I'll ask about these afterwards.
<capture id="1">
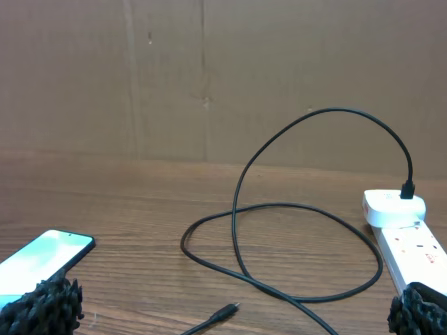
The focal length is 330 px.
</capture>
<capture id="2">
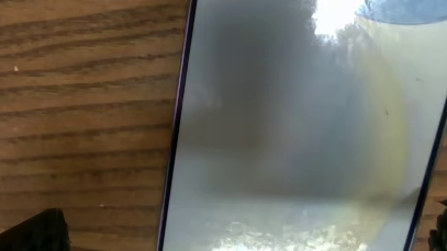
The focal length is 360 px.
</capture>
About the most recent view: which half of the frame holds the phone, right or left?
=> Right.
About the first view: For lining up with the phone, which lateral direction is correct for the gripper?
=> Left.
